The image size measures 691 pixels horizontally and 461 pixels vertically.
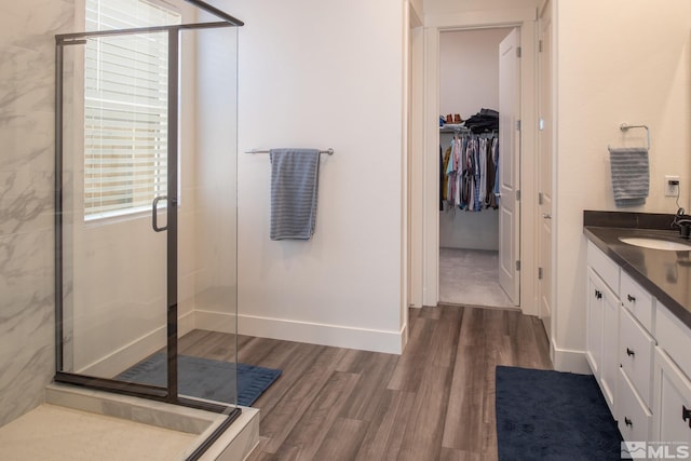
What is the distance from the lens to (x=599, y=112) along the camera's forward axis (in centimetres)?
272

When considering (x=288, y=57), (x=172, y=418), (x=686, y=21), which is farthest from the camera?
(x=288, y=57)

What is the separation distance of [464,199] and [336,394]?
14.1 feet

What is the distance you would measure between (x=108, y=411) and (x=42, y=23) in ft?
5.47

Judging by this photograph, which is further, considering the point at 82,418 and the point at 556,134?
the point at 556,134

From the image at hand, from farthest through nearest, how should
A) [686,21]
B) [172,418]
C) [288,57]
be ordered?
[288,57] → [686,21] → [172,418]

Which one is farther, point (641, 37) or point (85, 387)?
point (641, 37)

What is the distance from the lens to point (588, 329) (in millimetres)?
2660

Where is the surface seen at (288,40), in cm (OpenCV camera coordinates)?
(-39, -131, 333)

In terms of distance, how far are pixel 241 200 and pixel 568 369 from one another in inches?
96.0

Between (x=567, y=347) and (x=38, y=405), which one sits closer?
(x=38, y=405)

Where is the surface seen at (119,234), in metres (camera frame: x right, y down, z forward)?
(-1.00, 0.02, 2.12)

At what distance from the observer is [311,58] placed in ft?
10.8

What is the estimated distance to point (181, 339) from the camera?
2.07 m

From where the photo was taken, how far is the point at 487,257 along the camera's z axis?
6.61 metres

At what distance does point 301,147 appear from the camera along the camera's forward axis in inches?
132

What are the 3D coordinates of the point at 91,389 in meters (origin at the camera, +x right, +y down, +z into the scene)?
(-1.14, 0.71, 2.17)

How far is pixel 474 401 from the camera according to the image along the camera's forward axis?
2.54m

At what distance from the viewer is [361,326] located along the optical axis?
330 cm

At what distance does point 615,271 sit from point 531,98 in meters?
2.28

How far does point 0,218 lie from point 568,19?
2950 millimetres

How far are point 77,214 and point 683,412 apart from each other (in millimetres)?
2337

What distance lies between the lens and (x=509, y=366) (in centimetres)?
299
